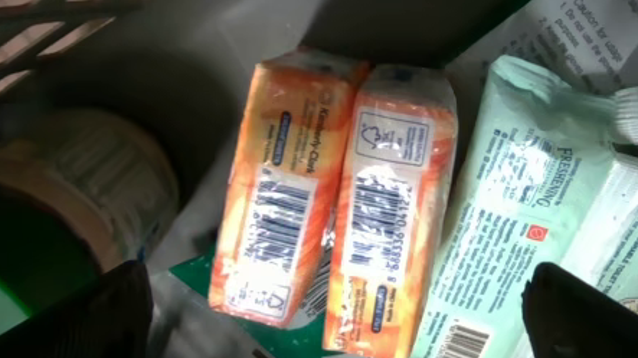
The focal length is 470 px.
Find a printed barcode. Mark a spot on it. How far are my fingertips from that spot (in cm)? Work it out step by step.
Where the fingertips would meet: pixel (328, 286), depth ≈ 9.5 cm
Printed barcode: pixel (465, 341), depth ≈ 16.7 cm
Forward = object depth − fingertip depth = 16.7 − 9.5 = 7.2 cm
Right of the fingertips ≈ 4.9 cm
Down from the fingertips ≈ 4.6 cm
Straight-line distance = √(forward² + right² + down²) = √(7.2² + 4.9² + 4.6²) = 9.8 cm
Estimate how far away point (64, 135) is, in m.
0.153
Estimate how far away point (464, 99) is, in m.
0.154
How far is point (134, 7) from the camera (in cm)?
14.8
